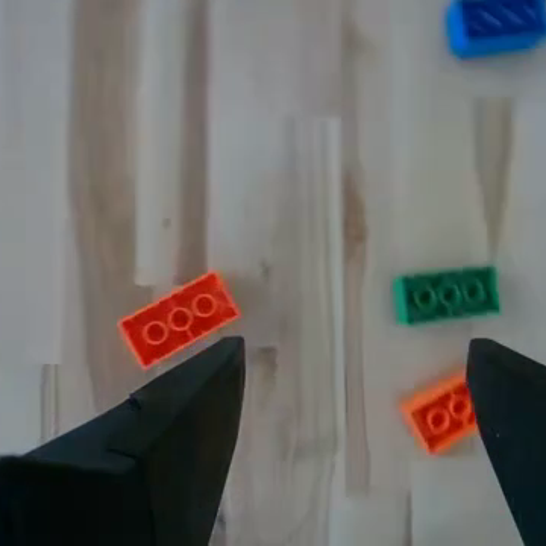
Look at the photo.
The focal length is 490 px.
[request] is the red block on the gripper's right side
[reply] no
